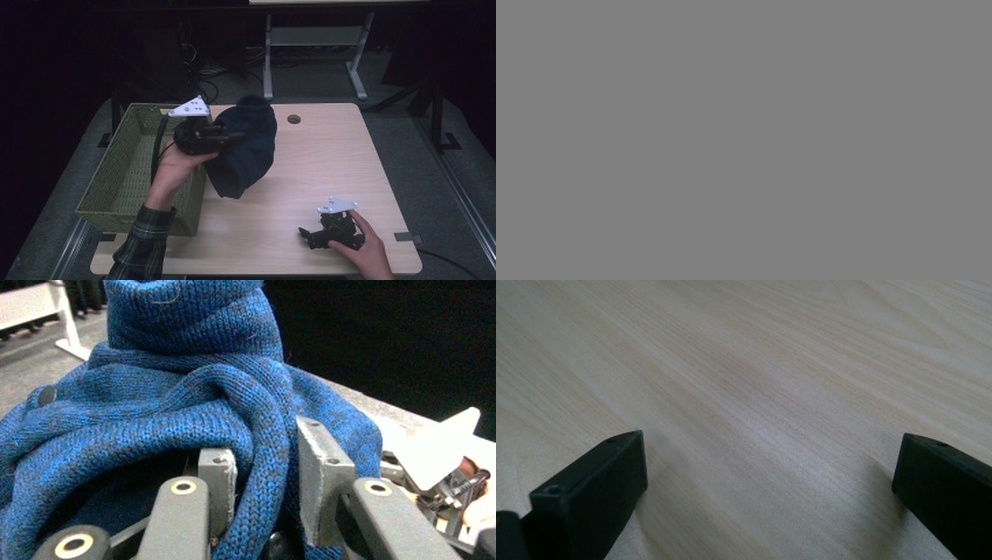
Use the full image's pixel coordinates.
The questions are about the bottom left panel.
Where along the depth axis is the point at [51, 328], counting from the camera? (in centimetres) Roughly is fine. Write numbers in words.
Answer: one hundred ninety-one centimetres
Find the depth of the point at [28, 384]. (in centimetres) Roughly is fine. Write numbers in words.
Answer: one hundred forty-six centimetres
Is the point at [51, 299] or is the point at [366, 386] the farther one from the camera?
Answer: the point at [51, 299]
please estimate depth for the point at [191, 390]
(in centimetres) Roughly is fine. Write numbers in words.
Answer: nine centimetres
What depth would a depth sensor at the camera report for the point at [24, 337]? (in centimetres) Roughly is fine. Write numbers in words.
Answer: one hundred seventy-eight centimetres
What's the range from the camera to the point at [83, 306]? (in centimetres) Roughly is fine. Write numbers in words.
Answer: two hundred ten centimetres
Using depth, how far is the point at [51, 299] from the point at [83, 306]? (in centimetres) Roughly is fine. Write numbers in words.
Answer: fifty-five centimetres
